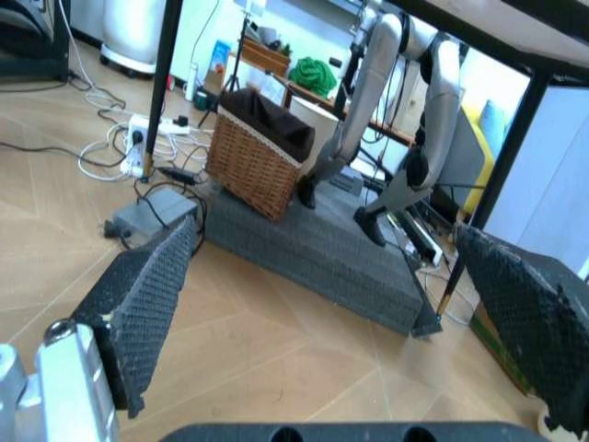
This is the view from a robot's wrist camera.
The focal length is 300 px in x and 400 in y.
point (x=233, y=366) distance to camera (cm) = 68
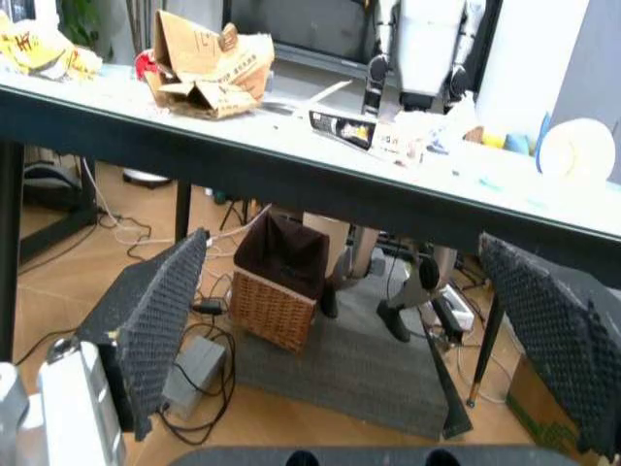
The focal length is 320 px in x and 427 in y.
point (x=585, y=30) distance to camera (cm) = 155
